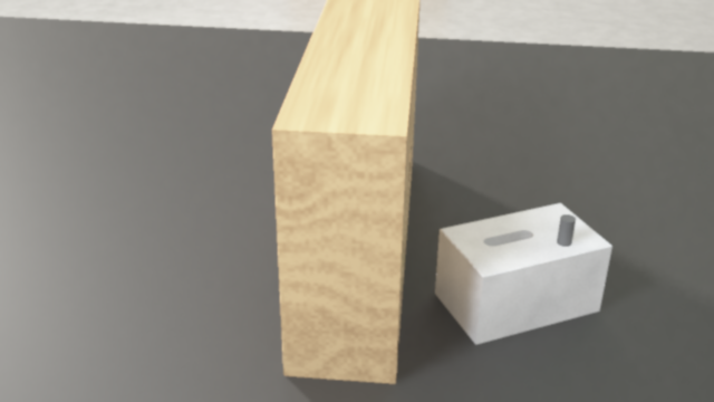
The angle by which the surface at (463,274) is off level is 90°.
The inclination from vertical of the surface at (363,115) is 90°.
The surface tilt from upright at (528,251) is 90°.
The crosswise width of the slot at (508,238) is 8 mm.
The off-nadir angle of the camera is 60°.
